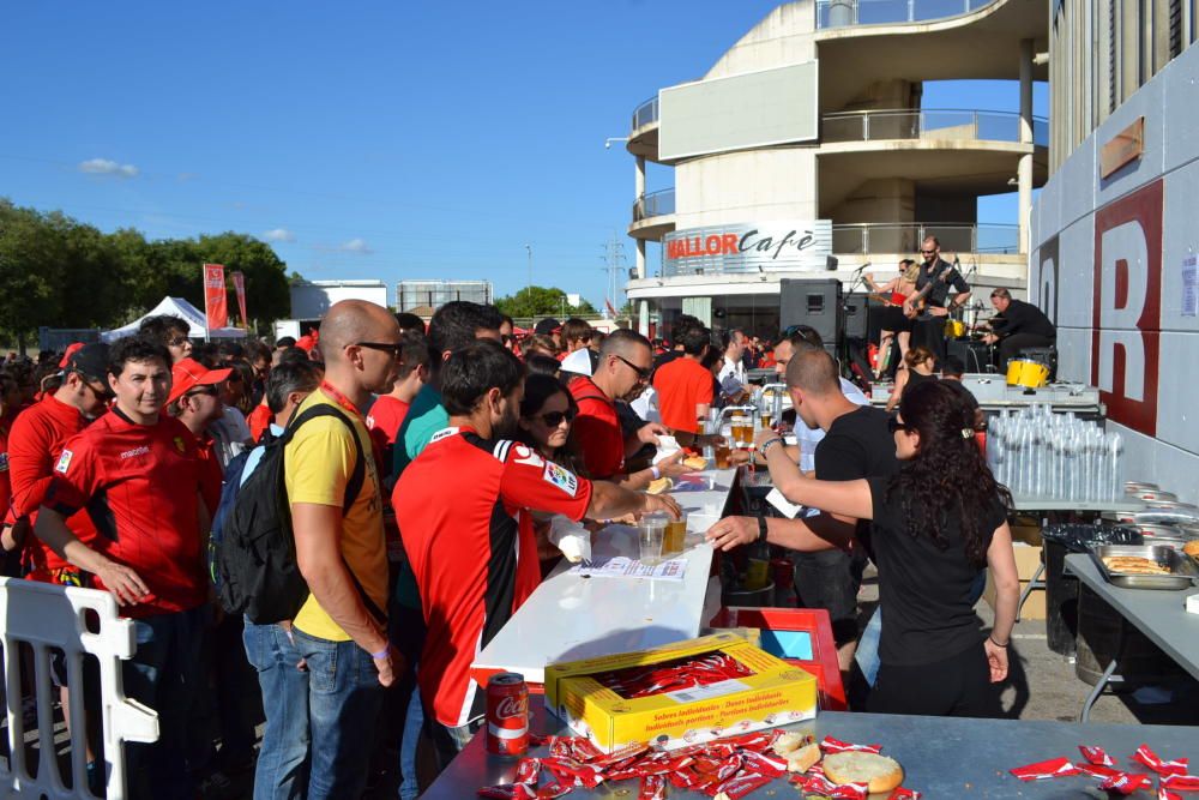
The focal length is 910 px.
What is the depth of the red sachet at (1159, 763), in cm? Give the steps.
Edge pixels: (1133, 754), (1189, 772)
Physical size ~ 12.5 cm
Size in pixels = sqrt((1189 - 1133)**2 + (772 - 754)**2) = 59 px
Depth = focal length * physical size / size in pixels = 910 * 12.5 / 59 = 192.8 cm
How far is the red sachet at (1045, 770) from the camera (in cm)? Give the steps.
Edge pixels: (1010, 773), (1076, 765)
Physical size ~ 14.0 cm
Size in pixels = sqrt((1076 - 1010)**2 + (773 - 765)**2) = 66 px
Depth = focal length * physical size / size in pixels = 910 * 14.0 / 66 = 193.0 cm
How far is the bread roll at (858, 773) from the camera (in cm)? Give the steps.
Edge pixels: (822, 758), (902, 782)
Physical size ~ 17.3 cm
Size in pixels = sqrt((902 - 822)**2 + (782 - 758)**2) = 84 px
Depth = focal length * physical size / size in pixels = 910 * 17.3 / 84 = 187.4 cm
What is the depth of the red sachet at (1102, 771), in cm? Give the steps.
Edge pixels: (1078, 768), (1121, 770)
Physical size ~ 9.2 cm
Size in pixels = sqrt((1121 - 1078)**2 + (770 - 768)**2) = 43 px
Depth = focal length * physical size / size in pixels = 910 * 9.2 / 43 = 194.7 cm
